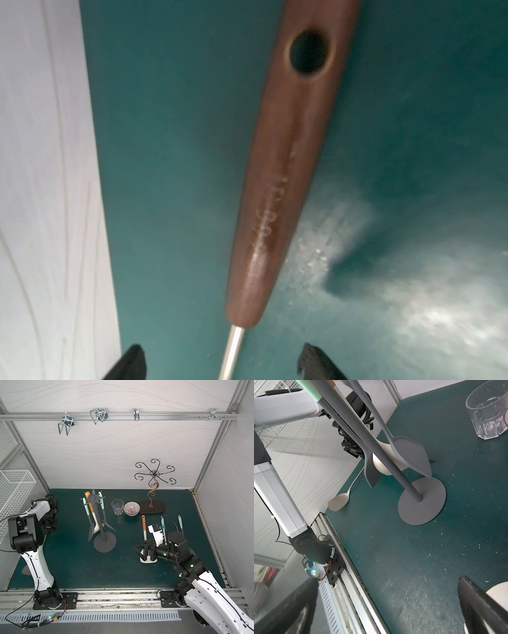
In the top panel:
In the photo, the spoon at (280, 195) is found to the right of the gripper.
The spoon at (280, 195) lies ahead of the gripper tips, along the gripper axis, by 0.01 meters.
